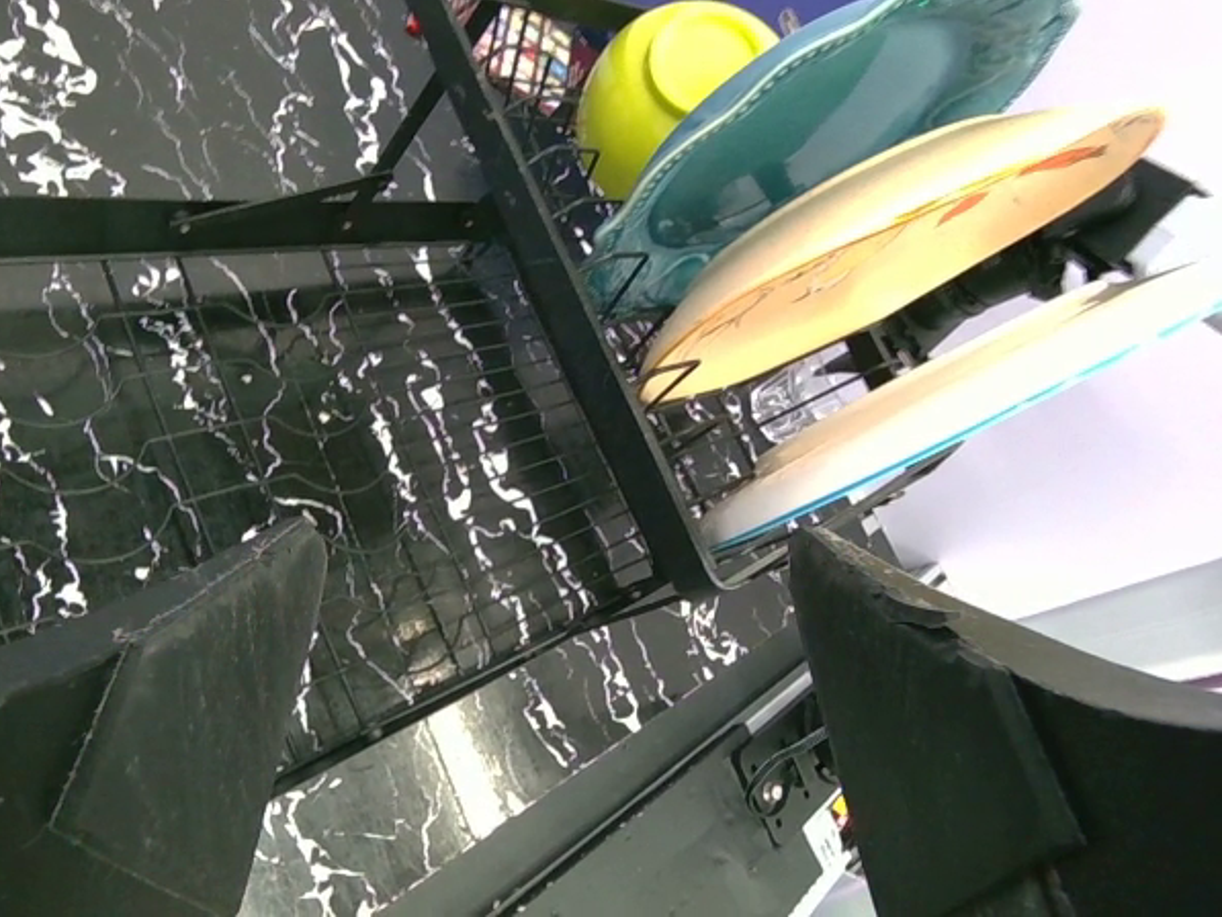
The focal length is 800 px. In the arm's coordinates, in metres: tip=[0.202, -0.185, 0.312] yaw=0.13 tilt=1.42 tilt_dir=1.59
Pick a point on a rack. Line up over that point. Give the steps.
Rack: at (568, 344)
Going straight down, the gripper lands at: (172, 739)
Gap right in the image ~ 0.053 m
Gap up in the image ~ 0.109 m
Image right, in the arm's axes = (cos(yaw), sin(yaw)) = (cos(0.13), sin(0.13)) = (0.992, 0.130)
Image up, in the arm's axes = (-sin(yaw), cos(yaw)) = (-0.130, 0.992)
Move = gap right * image right + gap up * image up = 0.053 * (0.992, 0.130) + 0.109 * (-0.130, 0.992) = (0.038, 0.115) m
Goal = tip + move = (0.202, -0.185) + (0.038, 0.115) = (0.240, -0.070) m
Distance to move = sqrt(0.038**2 + 0.115**2) = 0.121 m
Lined up already (within 0.02 m)? 0.121 >= 0.02, so no
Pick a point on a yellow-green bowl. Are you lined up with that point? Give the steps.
Yellow-green bowl: at (660, 78)
Going straight down, the gripper lands at: (172, 739)
Gap right in the image ~ 0.078 m
Gap up in the image ~ 0.243 m
Image right, in the arm's axes = (cos(yaw), sin(yaw)) = (cos(0.13), sin(0.13)) = (0.992, 0.130)
Image up, in the arm's axes = (-sin(yaw), cos(yaw)) = (-0.130, 0.992)
Move = gap right * image right + gap up * image up = 0.078 * (0.992, 0.130) + 0.243 * (-0.130, 0.992) = (0.046, 0.251) m
Goal = tip + move = (0.202, -0.185) + (0.046, 0.251) = (0.248, 0.066) m
Distance to move = sqrt(0.046**2 + 0.251**2) = 0.255 m
Lined up (within 0.02 m)? 0.255 >= 0.02, so no
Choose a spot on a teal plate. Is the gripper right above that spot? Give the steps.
Teal plate: at (836, 99)
Going straight down, the gripper lands at: (172, 739)
Gap right in the image ~ 0.121 m
Gap up in the image ~ 0.210 m
Image right, in the arm's axes = (cos(yaw), sin(yaw)) = (cos(0.13), sin(0.13)) = (0.992, 0.130)
Image up, in the arm's axes = (-sin(yaw), cos(yaw)) = (-0.130, 0.992)
Move = gap right * image right + gap up * image up = 0.121 * (0.992, 0.130) + 0.210 * (-0.130, 0.992) = (0.093, 0.224) m
Goal = tip + move = (0.202, -0.185) + (0.093, 0.224) = (0.295, 0.039) m
Distance to move = sqrt(0.093**2 + 0.224**2) = 0.243 m
Lined up (within 0.02 m)? 0.243 >= 0.02, so no
